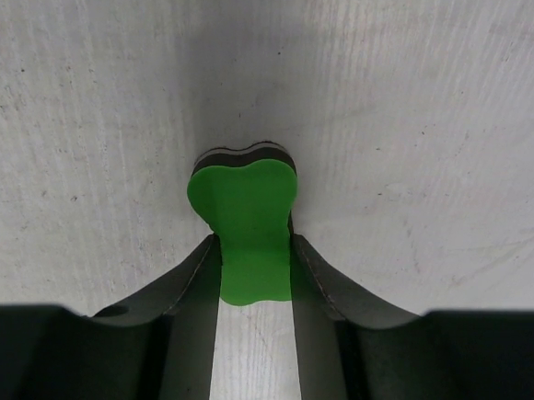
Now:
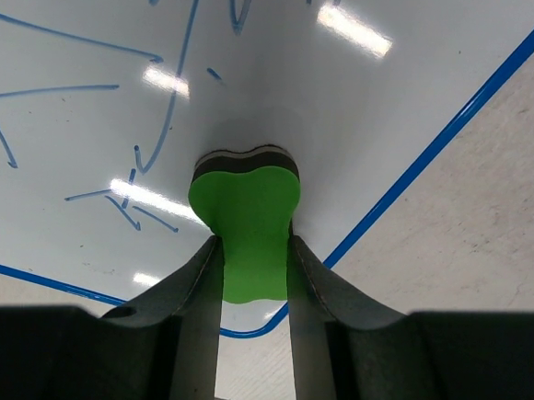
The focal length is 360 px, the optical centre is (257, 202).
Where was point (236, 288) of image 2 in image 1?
moved
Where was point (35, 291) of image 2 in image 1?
out of view
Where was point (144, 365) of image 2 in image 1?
on the gripper
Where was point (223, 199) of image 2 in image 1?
moved
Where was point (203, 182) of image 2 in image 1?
moved
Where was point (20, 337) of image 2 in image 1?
on the gripper
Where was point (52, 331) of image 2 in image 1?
on the gripper
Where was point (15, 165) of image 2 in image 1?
out of view
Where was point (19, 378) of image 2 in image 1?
on the gripper
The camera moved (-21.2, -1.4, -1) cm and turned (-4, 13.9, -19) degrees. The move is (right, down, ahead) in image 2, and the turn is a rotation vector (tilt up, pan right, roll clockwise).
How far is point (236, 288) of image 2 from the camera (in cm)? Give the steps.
Match in image 1: it moved, so can't triangulate
Estimated depth ≈ 15.4 cm
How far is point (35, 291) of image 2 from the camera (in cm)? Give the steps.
Match in image 1: out of view, so can't triangulate
Estimated depth ≈ 18.7 cm
